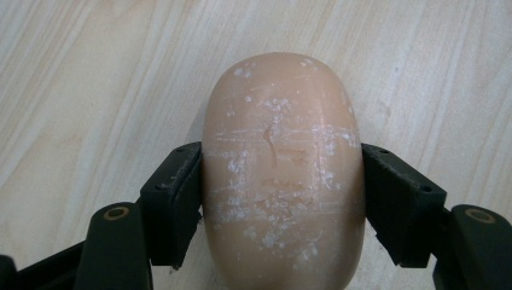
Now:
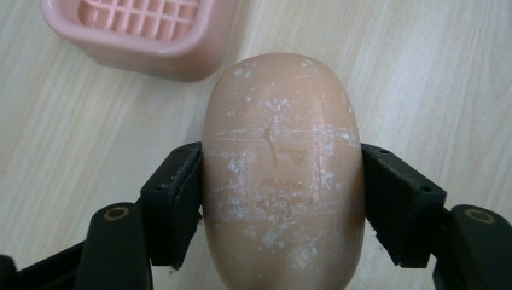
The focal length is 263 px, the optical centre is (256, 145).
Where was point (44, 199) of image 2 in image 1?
out of view
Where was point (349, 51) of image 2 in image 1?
out of view
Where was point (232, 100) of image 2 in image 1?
moved
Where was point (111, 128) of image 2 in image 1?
[72, 29]
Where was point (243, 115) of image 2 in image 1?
moved
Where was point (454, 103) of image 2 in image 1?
[461, 17]
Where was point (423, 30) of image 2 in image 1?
out of view
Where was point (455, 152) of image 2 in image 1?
[460, 72]
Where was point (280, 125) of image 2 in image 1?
moved
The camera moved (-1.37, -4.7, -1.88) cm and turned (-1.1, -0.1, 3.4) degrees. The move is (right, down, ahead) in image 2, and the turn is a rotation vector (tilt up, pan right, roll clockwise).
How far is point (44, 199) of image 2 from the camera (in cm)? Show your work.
Same point in image 1: out of view, so can't triangulate
Depth by eye ≈ 15.0 cm
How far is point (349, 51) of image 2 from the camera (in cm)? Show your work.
Same point in image 1: out of view, so can't triangulate
Depth by eye ≈ 14.9 cm
